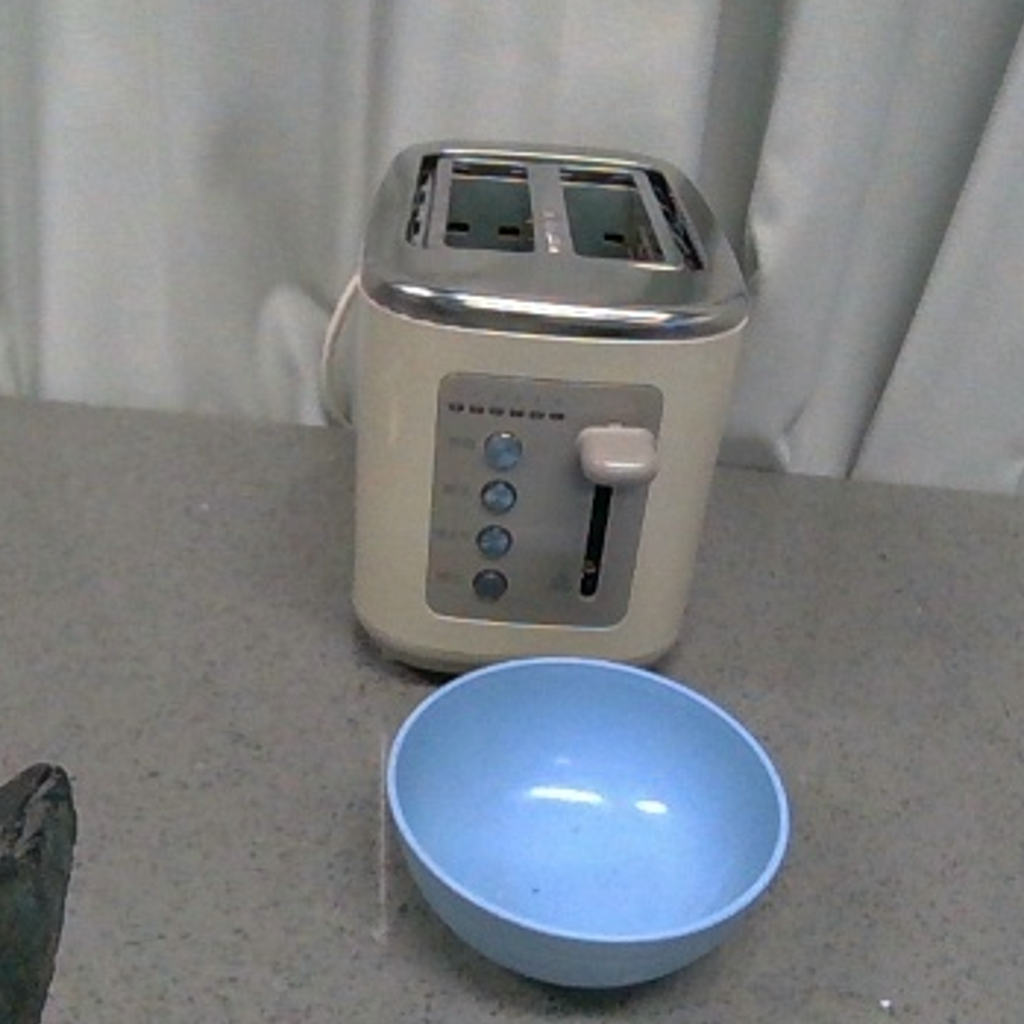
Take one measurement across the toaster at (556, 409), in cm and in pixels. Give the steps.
Real size ≈ 14.3 cm
Edges: (356, 404), (723, 414)
Size in pixels = √((723 - 356)² + (414 - 404)²) = 367 px
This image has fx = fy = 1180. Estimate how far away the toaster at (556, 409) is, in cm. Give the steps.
Distance = focal length · real size / size in pixels = 1180 · 14.3 / 367 = 46.0 cm
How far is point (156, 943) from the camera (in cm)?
39.7
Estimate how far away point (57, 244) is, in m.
0.692
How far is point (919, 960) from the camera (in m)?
0.409
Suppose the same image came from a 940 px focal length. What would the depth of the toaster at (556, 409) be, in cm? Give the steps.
Distance = focal length · real size / size in pixels = 940 · 14.3 / 367 = 36.6 cm
